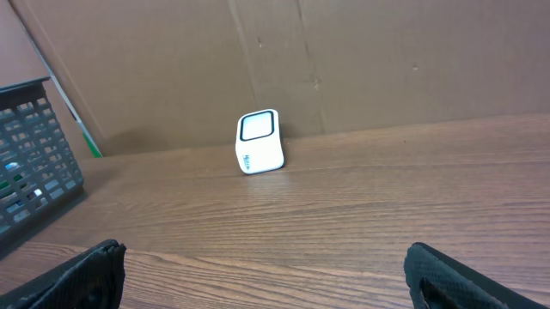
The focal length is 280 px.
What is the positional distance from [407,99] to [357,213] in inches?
11.63

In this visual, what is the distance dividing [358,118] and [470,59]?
0.217m

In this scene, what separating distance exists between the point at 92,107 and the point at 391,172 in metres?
0.905

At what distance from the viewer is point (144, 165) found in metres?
0.767

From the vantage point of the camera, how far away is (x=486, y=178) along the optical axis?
0.371 m

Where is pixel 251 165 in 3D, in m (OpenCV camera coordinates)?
(-0.041, 0.023, 0.544)

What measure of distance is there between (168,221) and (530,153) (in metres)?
0.568

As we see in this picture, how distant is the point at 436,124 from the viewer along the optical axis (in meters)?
0.545

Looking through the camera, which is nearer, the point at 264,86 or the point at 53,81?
the point at 264,86

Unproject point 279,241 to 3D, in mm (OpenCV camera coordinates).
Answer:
(9, 117, 367)

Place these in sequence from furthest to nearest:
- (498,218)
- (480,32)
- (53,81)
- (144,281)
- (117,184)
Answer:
(53,81), (117,184), (480,32), (144,281), (498,218)

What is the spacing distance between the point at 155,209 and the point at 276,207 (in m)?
0.248

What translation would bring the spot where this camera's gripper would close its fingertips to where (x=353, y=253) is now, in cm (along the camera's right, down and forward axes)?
(9.3, 8.0, 22.3)

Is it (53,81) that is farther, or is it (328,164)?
(53,81)

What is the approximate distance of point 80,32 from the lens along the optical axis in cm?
75.3

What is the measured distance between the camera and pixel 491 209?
0.321 metres

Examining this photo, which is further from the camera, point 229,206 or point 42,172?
point 42,172

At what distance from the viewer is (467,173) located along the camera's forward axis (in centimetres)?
39.0

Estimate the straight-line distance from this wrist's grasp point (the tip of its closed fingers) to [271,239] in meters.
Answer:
0.291

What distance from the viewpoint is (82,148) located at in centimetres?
99.8

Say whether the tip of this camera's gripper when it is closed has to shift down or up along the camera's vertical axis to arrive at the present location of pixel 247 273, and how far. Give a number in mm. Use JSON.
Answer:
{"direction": "down", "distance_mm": 109}

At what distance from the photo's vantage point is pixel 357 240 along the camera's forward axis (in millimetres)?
333

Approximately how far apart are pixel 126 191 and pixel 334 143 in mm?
484

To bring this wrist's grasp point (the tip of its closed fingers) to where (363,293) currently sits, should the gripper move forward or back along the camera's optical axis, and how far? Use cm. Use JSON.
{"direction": "forward", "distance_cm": 17.6}

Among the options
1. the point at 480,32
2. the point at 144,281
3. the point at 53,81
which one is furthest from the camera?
the point at 53,81

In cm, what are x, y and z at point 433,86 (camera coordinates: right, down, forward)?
(30.3, -12.6, 52.1)

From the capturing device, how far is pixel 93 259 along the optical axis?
7.8 cm
